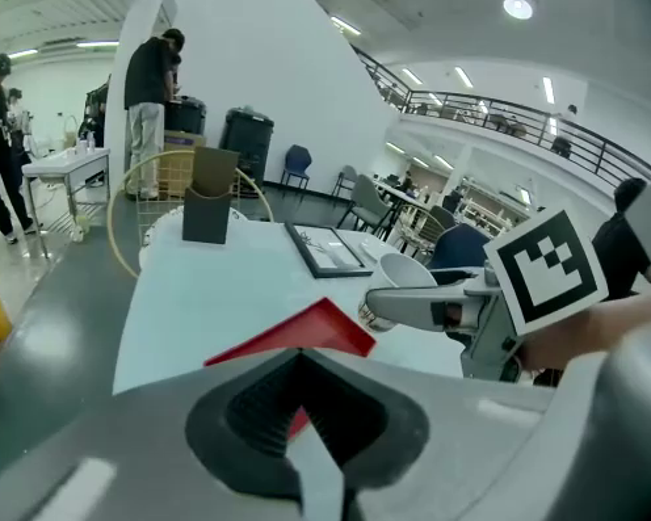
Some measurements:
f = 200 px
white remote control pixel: not in this picture
